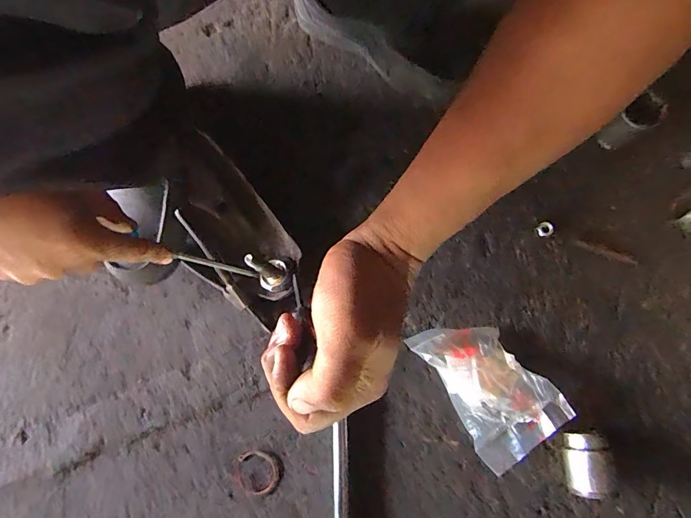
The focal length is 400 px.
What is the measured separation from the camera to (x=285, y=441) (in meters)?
0.454

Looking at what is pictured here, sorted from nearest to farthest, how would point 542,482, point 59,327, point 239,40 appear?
point 542,482 < point 59,327 < point 239,40

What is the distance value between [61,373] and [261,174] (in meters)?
0.352

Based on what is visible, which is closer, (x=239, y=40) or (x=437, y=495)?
(x=437, y=495)

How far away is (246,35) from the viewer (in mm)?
599

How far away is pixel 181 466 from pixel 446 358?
0.326 metres

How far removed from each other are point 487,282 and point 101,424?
1.600 feet

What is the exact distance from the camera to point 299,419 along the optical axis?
23.8cm

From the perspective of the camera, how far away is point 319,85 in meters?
0.578

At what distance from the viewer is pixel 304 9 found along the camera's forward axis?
54.4cm

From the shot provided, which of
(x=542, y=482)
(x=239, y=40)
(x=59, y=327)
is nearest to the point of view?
(x=542, y=482)

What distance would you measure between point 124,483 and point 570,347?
0.535 m

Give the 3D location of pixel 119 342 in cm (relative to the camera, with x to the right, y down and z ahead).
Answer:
(-27.8, 10.3, 49.2)

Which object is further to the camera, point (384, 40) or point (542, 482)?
point (384, 40)

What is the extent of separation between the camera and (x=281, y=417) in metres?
0.460

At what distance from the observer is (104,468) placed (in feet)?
1.494

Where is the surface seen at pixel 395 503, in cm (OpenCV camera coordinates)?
(5.5, 26.5, 43.3)

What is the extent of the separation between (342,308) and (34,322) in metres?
0.486

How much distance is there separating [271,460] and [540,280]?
382mm

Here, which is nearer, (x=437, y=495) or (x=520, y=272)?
(x=437, y=495)

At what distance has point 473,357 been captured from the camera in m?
0.455

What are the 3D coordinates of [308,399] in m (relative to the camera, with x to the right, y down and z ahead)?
(-0.020, 0.076, 0.216)

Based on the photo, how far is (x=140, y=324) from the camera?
49.6 centimetres
